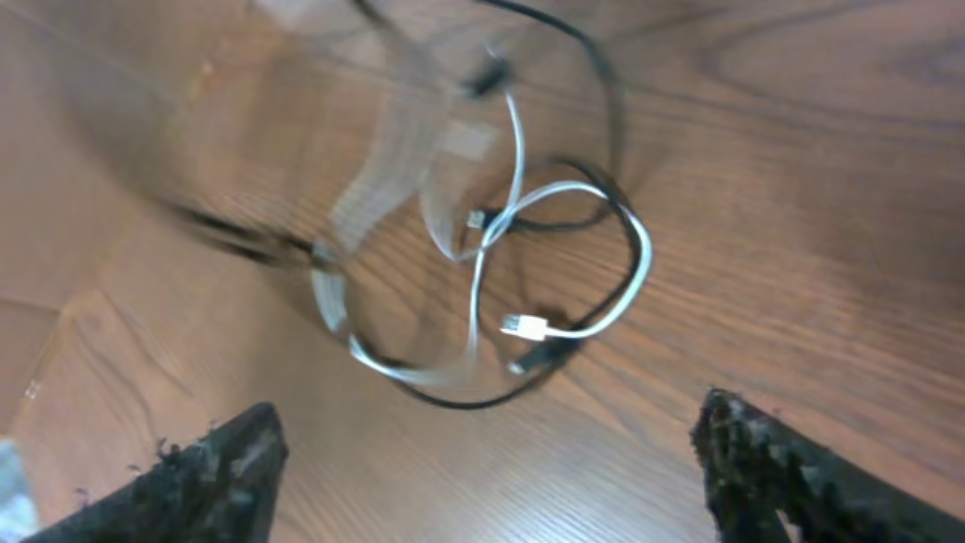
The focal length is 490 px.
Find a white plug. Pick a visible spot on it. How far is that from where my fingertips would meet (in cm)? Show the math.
Where the fingertips would meet: pixel (476, 449), depth ≈ 9.5 cm
White plug: pixel (528, 326), depth ≈ 32.7 cm
Forward = object depth - fingertip depth = 32.7 - 9.5 = 23.2 cm
Right of the fingertips ≈ 3.4 cm
Down from the fingertips ≈ 0.3 cm
Straight-line distance = √(forward² + right² + down²) = √(23.2² + 3.4² + 0.3²) = 23.4 cm
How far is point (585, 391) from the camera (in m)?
0.29
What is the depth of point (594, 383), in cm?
29.3
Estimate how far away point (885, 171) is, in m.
0.25
